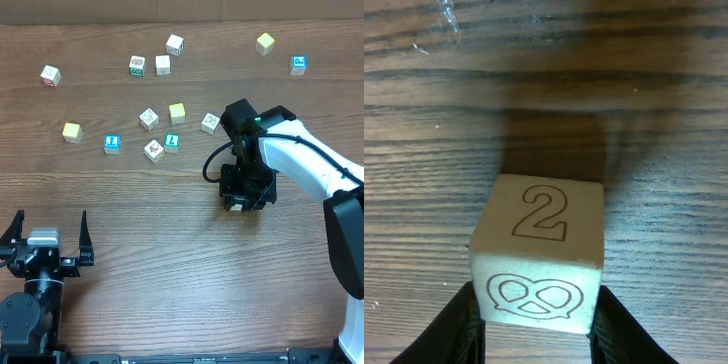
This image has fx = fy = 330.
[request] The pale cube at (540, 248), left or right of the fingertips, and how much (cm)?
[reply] 0.1 cm left
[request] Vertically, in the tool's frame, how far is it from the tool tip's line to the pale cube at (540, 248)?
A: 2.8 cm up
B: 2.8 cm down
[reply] A: 2.8 cm up
